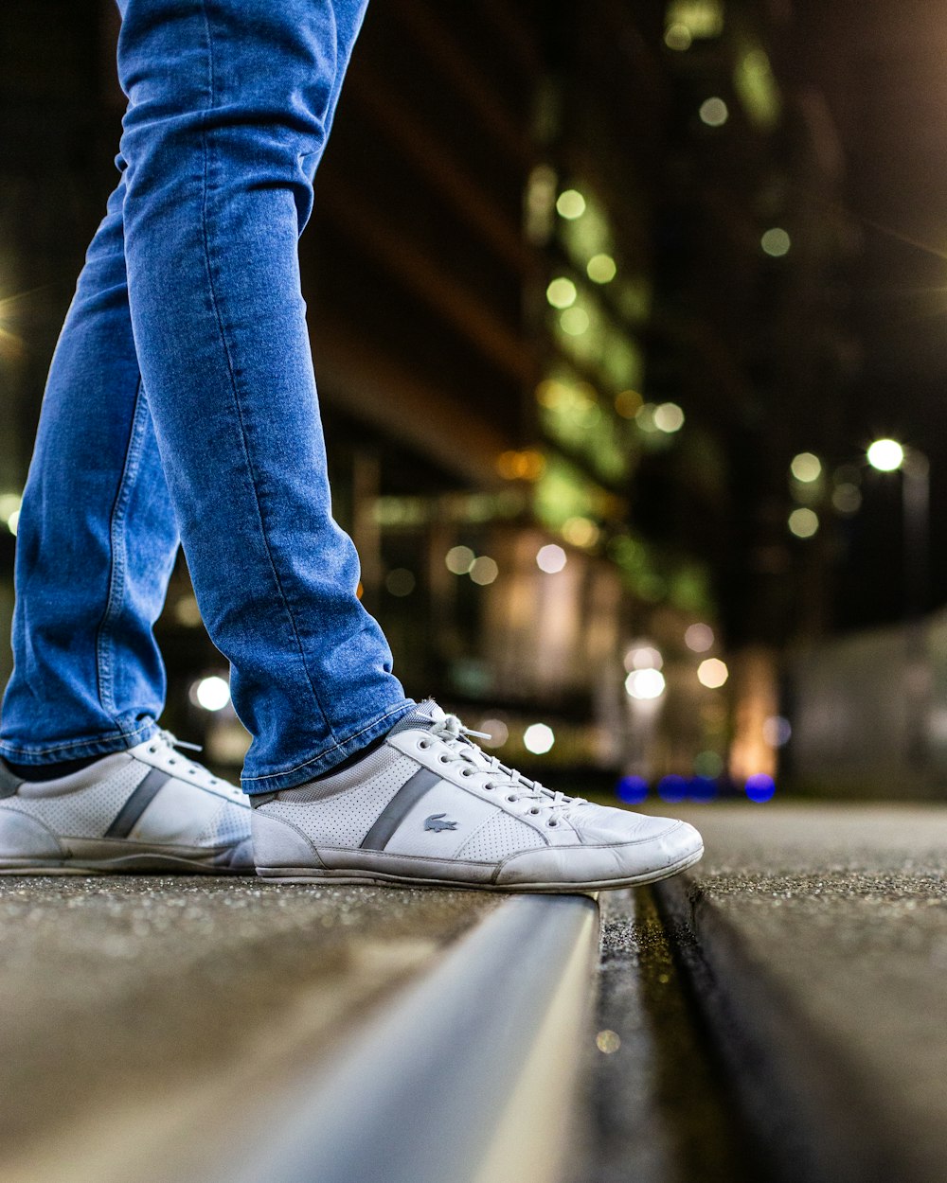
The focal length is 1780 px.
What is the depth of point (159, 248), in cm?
117.0
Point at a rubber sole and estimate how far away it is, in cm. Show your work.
Location: (473, 886)
Opposite edges: (260, 875), (701, 857)
Size in the image = sqrt((701 - 260)^2 + (875 - 857)^2) = 441 px
Physical size ≈ 29.2 cm
Distance from the camera = focal length * physical size / size in the image = 1780 * 29.2 / 441 = 117.9 cm
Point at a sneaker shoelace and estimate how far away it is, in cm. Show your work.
Location: (498, 770)
Opposite edges: (430, 725), (566, 814)
Size in the image = sqrt((566 - 430)^2 + (814 - 725)^2) = 163 px
Physical size ≈ 10.9 cm
Distance from the camera = focal length * physical size / size in the image = 1780 * 10.9 / 163 = 119.0 cm
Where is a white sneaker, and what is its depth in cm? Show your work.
Location: (457, 822)
Opposite edges: (255, 808), (702, 843)
Size in the image = sqrt((702 - 255)^2 + (843 - 808)^2) = 448 px
Physical size ≈ 29.5 cm
Distance from the camera = focal length * physical size / size in the image = 1780 * 29.5 / 448 = 117.2 cm
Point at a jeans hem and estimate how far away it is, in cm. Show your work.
Location: (328, 755)
Opposite edges: (250, 795), (416, 705)
Size in the image = sqrt((416 - 250)^2 + (795 - 705)^2) = 189 px
Physical size ≈ 12.4 cm
Distance from the camera = focal length * physical size / size in the image = 1780 * 12.4 / 189 = 116.8 cm
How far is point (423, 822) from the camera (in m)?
1.160
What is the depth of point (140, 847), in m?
1.337
